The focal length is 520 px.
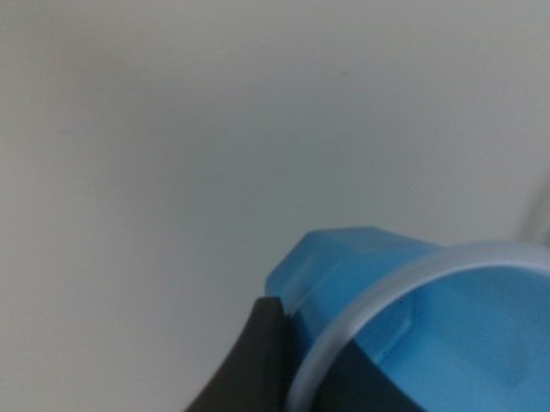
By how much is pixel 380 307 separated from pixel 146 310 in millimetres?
107

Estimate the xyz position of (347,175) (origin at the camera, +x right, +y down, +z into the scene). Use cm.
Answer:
(3.2, -1.3, 22.6)

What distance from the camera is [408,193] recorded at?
22.9 centimetres

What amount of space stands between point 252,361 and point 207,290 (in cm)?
13.4

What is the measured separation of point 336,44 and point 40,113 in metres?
0.125

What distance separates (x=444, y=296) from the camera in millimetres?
169

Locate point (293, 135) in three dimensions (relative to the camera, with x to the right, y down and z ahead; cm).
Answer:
(0.8, -3.0, 22.3)

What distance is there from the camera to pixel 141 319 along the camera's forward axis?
0.219 m

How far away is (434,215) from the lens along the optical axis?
0.756 feet

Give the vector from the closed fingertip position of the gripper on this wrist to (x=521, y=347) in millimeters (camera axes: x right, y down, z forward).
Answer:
(70, 12, 38)

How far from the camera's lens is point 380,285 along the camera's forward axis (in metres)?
0.159

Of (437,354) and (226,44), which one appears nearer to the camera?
(437,354)

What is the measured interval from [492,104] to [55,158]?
7.41 inches

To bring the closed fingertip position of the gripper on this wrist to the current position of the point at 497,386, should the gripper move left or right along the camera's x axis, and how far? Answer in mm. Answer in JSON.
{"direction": "right", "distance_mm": 62}

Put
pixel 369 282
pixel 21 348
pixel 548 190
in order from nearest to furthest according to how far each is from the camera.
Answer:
pixel 369 282
pixel 21 348
pixel 548 190

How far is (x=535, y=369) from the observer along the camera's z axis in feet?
0.516

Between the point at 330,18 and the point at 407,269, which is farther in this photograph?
the point at 330,18

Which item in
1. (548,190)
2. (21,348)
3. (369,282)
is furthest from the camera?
(548,190)

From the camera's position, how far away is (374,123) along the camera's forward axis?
226 millimetres

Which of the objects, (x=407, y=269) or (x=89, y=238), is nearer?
(x=407, y=269)

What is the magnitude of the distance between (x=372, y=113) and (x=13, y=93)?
148 millimetres

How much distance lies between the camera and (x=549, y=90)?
234 mm

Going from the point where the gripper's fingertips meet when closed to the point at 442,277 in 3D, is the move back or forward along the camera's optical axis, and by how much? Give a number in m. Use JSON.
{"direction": "forward", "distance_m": 0.056}

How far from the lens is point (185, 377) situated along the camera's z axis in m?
0.221

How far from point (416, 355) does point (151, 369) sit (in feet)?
0.371

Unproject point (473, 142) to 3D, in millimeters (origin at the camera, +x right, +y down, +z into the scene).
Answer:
(88, -28, 231)

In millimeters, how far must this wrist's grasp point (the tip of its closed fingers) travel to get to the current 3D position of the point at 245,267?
105
